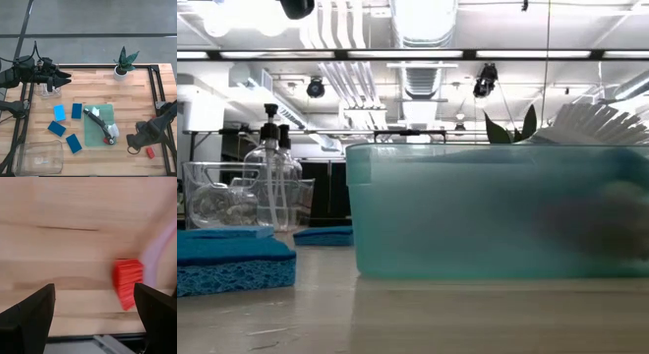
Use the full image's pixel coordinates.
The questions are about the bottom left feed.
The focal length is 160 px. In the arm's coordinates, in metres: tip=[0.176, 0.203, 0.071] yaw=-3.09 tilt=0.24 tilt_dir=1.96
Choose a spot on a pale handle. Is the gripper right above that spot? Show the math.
Pale handle: pixel (172, 226)
Where the gripper would land: (87, 242)
Gap right in the picture ≈ 0.092 m
Gap up in the picture ≈ 0.017 m
Picture right, in the arm's axes = (cos(yaw), sin(yaw)) = (cos(-3.09), sin(-3.09)) = (-0.999, -0.052)
Picture up, in the arm's axes = (-sin(yaw), cos(yaw)) = (0.052, -0.999)
Move = gap right · picture right + gap up · picture up = 0.092 · (-0.999, -0.052) + 0.017 · (0.052, -0.999) = (-0.091, -0.022) m
New position = tip + move = (0.176, 0.203) + (-0.091, -0.022) = (0.085, 0.181) m
Length of the move = √((-0.091)² + (-0.022)²) = 0.094 m
Lined up (within 0.02 m)? 0.094 ≥ 0.02, so no
